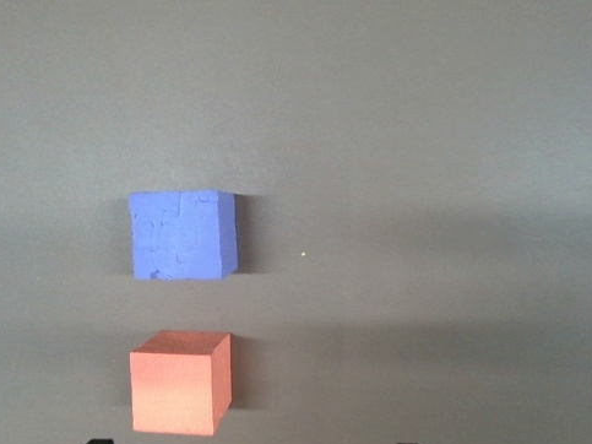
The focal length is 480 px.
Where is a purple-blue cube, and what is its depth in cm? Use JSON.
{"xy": [182, 228], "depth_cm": 31.8}
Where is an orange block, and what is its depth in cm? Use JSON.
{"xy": [179, 371], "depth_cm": 33.2}
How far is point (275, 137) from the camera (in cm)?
35.8
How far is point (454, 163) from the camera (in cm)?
35.0
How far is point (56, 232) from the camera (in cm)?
38.6
